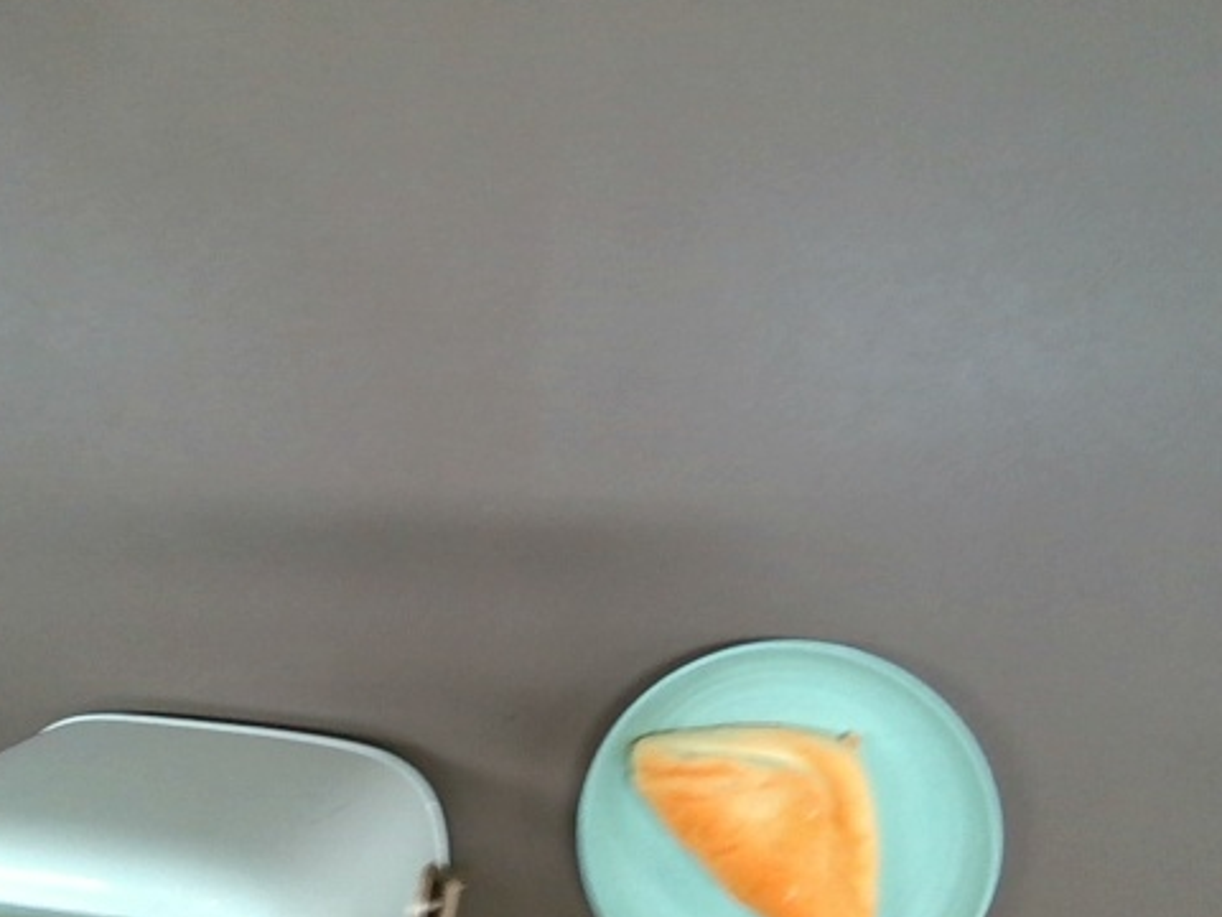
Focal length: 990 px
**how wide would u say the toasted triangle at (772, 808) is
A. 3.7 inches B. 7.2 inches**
A

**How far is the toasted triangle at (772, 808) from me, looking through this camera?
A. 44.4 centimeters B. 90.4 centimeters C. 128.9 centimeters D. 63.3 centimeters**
A

